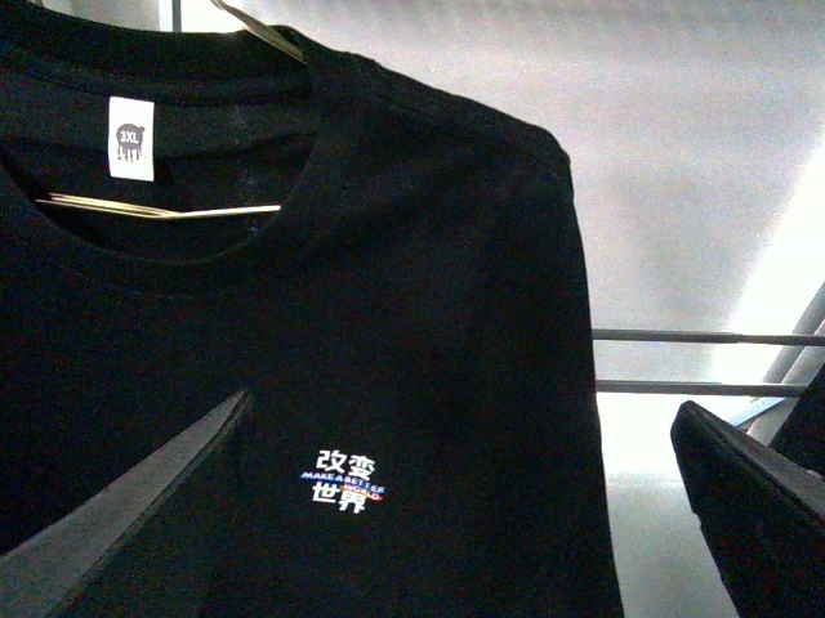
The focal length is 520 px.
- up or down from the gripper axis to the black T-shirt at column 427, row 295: down
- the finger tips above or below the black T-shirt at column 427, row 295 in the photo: below
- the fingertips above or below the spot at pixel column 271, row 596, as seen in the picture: above
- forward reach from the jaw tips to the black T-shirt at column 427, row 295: 14.7 cm
